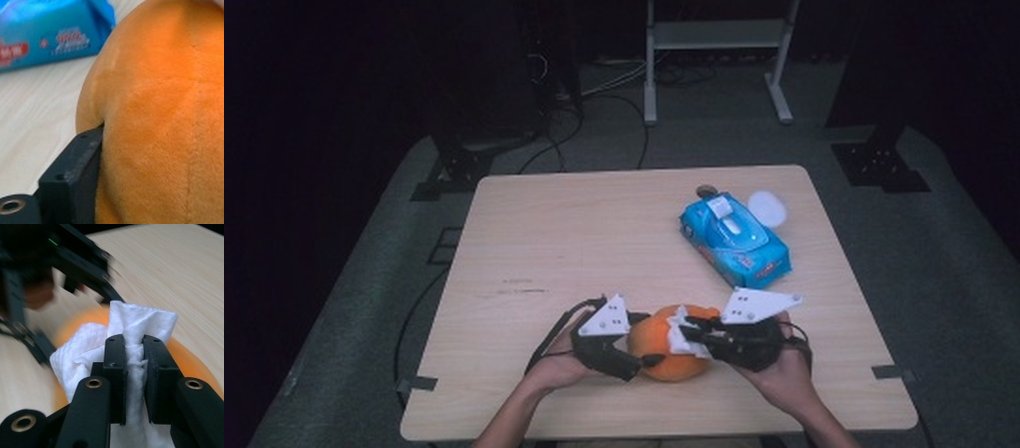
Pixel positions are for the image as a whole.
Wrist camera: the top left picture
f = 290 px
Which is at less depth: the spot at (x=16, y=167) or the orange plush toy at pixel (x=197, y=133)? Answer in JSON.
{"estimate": "orange plush toy at pixel (x=197, y=133)"}

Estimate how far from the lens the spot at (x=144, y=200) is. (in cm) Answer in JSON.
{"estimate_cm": 7.1}

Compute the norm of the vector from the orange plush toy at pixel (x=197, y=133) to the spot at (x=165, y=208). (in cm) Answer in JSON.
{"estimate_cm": 2.0}

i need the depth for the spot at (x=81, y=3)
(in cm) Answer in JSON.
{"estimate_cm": 26.7}

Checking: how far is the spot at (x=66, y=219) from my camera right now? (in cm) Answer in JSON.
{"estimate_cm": 7.0}

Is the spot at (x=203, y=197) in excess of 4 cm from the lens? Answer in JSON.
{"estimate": true}

